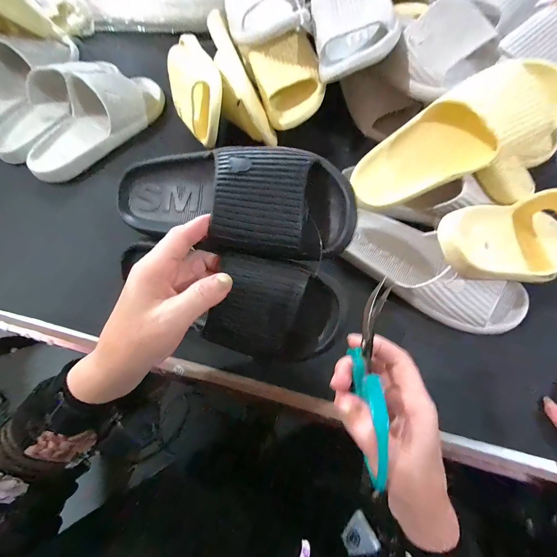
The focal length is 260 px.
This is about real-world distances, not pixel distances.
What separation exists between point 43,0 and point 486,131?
91.2 cm

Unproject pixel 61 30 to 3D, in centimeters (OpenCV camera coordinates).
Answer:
(-44.5, -50.8, 52.5)

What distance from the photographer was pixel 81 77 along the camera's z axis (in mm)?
409

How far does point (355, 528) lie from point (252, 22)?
0.623 m

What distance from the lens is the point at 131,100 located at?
437 millimetres

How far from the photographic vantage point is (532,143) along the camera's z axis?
1.011ft

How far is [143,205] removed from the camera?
1.013 feet

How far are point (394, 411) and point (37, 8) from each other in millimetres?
850

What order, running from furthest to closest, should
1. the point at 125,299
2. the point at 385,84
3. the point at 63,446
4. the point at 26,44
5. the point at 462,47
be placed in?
the point at 26,44
the point at 385,84
the point at 462,47
the point at 63,446
the point at 125,299

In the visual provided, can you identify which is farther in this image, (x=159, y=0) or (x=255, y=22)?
(x=159, y=0)

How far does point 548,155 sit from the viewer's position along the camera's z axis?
1.399ft

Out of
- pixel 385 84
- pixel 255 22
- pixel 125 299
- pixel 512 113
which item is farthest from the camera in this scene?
pixel 385 84

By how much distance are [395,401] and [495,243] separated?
219 mm

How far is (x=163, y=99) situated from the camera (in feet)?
1.611

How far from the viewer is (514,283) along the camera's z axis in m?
0.331

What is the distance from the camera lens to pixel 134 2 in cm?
65.1

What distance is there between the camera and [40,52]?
0.489 m

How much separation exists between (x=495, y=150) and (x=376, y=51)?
208 millimetres

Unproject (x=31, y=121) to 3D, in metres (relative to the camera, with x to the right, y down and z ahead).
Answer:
(-0.424, -0.270, 0.440)

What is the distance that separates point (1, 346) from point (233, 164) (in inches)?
31.76

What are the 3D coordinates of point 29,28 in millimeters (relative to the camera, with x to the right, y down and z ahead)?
(-457, -459, 471)

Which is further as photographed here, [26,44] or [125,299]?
[26,44]

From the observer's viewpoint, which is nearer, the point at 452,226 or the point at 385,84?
the point at 452,226
